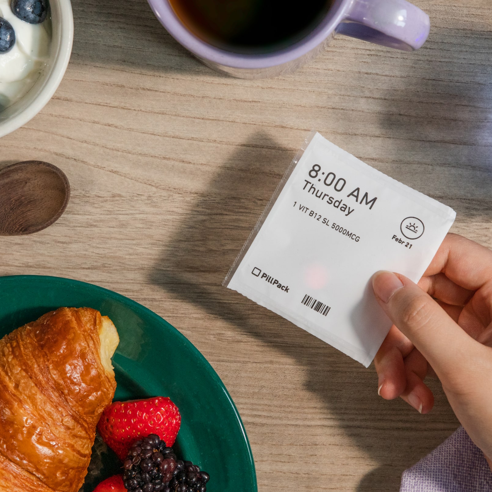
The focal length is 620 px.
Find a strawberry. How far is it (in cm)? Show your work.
Position in the image: (138, 423)
Opposite edges: (99, 431), (180, 415)
Apparent size = sqrt((180 - 99)**2 + (431 - 415)**2) = 83 px
Physical size ~ 3.7 cm
Depth = focal length * physical size / apparent size = 620 * 3.7 / 83 = 27.6 cm
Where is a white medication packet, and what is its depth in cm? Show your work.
Position in the image: (338, 247)
Opposite edges: (278, 312), (396, 181)
Apparent size = sqrt((396 - 278)**2 + (312 - 181)**2) = 176 px
Physical size ~ 7.9 cm
Depth = focal length * physical size / apparent size = 620 * 7.9 / 176 = 27.8 cm
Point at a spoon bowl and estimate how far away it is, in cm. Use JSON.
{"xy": [15, 201], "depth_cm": 28.8}
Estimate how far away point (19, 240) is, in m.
0.296
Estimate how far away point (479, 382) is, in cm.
25.1
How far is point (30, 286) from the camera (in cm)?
28.1
